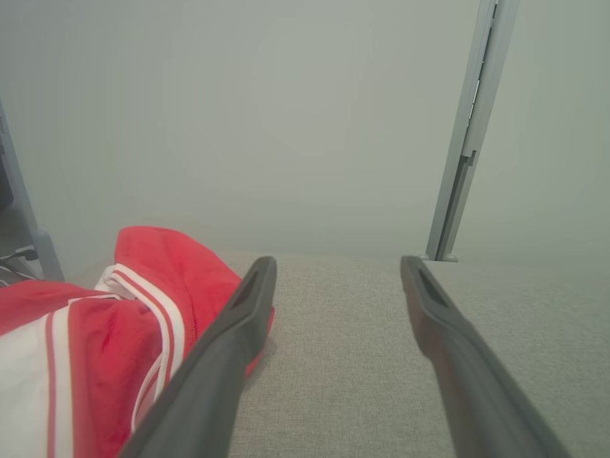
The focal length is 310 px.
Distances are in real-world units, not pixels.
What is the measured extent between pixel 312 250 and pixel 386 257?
177 mm

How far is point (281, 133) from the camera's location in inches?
25.33

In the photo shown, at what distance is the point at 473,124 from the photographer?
627 mm

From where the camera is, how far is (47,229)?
2.443 ft

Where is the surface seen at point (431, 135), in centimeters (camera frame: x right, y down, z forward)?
(26.5, -19.5, 63.2)

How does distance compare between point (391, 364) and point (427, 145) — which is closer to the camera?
point (391, 364)

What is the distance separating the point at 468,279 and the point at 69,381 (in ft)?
1.336

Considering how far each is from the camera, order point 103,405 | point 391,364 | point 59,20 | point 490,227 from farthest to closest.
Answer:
point 490,227 → point 59,20 → point 391,364 → point 103,405

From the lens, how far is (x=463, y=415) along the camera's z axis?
57mm

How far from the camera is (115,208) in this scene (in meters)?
0.718

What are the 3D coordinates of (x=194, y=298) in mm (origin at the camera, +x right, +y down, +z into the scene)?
(-79, 51, 233)

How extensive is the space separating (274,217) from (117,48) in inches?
16.39

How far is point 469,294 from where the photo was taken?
1.162 feet

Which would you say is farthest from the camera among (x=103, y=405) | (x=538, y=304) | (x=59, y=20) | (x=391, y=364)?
(x=59, y=20)

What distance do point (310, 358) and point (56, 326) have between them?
171 mm

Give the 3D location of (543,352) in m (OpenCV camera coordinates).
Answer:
(0.234, 0.122, 0.271)

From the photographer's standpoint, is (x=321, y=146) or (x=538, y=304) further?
(x=321, y=146)

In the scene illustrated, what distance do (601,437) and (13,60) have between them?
38.60 inches

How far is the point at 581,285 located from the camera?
404 mm

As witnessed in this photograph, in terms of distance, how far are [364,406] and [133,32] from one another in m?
0.699

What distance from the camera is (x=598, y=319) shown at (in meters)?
0.330

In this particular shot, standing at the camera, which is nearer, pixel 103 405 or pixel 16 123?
pixel 103 405

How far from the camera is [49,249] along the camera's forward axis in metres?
0.772
